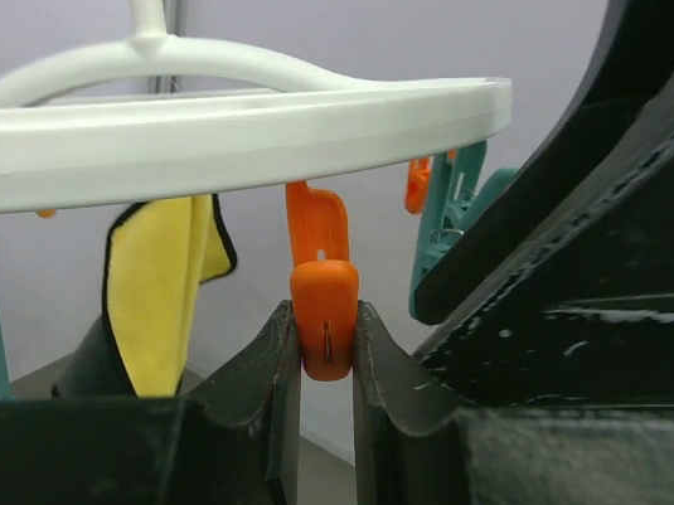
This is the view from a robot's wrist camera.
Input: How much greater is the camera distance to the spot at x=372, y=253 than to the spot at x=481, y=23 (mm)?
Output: 129 mm.
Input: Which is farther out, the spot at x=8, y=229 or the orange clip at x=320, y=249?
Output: The spot at x=8, y=229.
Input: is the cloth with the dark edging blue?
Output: No, it's yellow.
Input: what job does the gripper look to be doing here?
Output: Handling a peg on a hanging dryer
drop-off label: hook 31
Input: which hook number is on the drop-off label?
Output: The label says hook 31.
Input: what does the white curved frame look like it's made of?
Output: It looks like smooth plastic.
